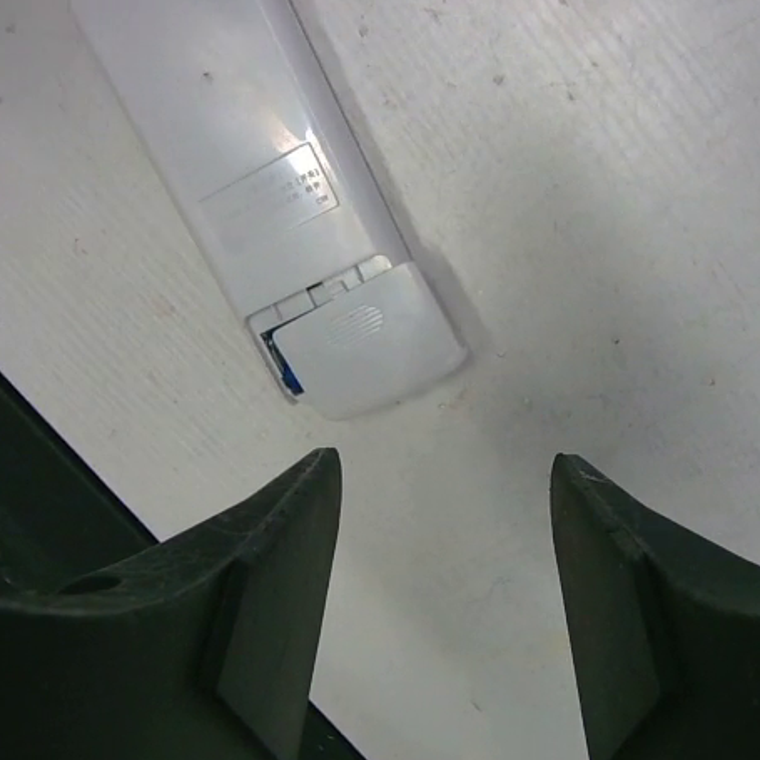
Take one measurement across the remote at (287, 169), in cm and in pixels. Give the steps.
True size ≈ 5.2 cm
Endpoints: (187, 220), (354, 135)
Apparent size = √((354 − 187)² + (220 − 135)²) = 187 px
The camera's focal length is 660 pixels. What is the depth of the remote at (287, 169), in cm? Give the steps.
Depth = focal length × true size ÷ apparent size = 660 × 5.2 ÷ 187 = 18.4 cm
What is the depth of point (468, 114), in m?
0.183
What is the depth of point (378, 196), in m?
0.186
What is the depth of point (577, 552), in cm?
12.2
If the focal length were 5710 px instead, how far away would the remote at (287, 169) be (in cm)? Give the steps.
Depth = focal length × true size ÷ apparent size = 5710 × 5.2 ÷ 187 = 158.8 cm
